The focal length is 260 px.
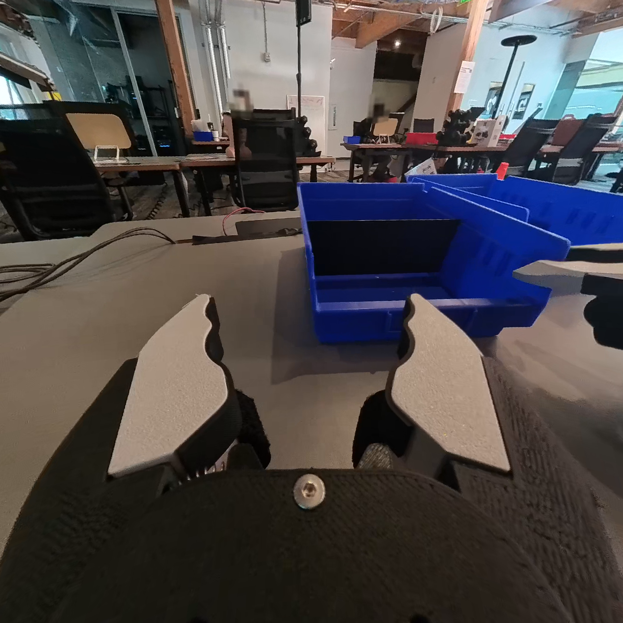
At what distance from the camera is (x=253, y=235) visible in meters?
0.513

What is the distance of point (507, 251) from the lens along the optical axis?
0.261 m

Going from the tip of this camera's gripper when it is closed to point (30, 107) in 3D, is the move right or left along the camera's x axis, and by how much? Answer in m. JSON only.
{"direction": "left", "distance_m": 1.363}

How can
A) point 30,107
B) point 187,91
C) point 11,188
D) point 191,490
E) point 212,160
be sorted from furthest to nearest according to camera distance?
point 187,91 > point 212,160 > point 11,188 > point 30,107 > point 191,490

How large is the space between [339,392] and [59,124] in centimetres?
198.3

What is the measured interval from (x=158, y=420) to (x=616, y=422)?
0.293 m

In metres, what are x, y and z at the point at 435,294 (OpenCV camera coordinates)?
(0.158, -0.022, 0.333)

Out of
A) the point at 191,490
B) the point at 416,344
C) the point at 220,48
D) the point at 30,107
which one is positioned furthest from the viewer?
the point at 220,48

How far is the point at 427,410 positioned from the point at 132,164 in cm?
250.7

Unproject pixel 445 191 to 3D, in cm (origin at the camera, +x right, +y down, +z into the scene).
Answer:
(19.0, -17.0, 37.1)

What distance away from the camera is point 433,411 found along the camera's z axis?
0.223 ft

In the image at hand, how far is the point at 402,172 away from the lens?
4633 mm

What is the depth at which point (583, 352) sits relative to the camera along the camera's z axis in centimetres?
25.1

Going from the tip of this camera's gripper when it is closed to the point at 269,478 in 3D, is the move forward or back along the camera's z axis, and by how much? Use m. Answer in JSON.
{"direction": "back", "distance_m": 0.092}

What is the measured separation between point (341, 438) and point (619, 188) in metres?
5.750

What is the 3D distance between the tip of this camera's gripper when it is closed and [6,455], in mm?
219

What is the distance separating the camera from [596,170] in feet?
15.664

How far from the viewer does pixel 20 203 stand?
149.7 cm

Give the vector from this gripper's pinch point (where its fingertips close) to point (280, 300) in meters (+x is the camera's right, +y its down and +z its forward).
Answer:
(-0.038, -0.003, 0.177)

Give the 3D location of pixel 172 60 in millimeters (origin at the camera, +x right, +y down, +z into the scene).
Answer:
(-1874, -3379, 3515)

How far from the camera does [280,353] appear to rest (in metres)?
0.246

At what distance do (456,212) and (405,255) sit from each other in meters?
0.082

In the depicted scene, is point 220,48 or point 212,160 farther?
point 220,48

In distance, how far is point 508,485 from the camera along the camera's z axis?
54 millimetres

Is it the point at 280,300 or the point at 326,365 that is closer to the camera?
the point at 326,365

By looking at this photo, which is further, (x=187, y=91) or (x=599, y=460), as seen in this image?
(x=187, y=91)

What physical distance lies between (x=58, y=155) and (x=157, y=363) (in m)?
2.054
